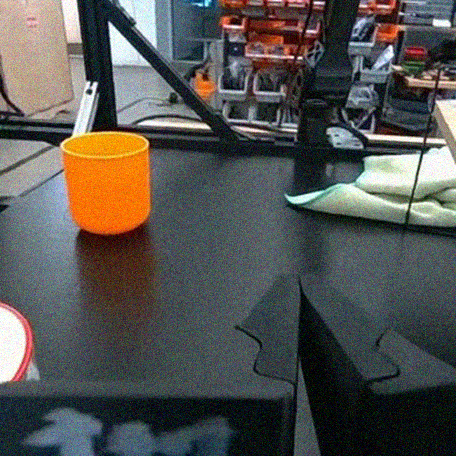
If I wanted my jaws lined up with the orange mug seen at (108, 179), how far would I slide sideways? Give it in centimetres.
15.2 cm left

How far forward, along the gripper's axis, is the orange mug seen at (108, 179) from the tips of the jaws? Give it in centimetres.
About 30.8 cm

